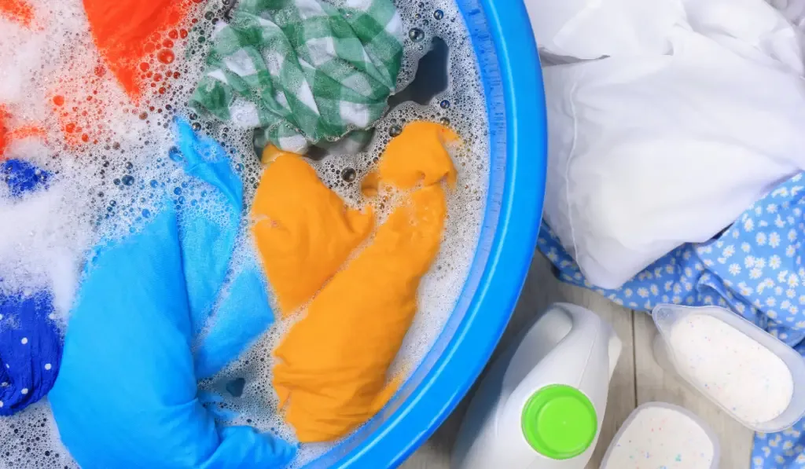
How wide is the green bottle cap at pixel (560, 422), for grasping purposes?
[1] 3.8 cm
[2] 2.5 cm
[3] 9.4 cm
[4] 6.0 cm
4
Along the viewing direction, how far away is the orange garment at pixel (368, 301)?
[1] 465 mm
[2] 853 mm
2
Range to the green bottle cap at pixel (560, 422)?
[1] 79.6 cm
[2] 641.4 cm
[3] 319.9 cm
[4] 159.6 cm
1
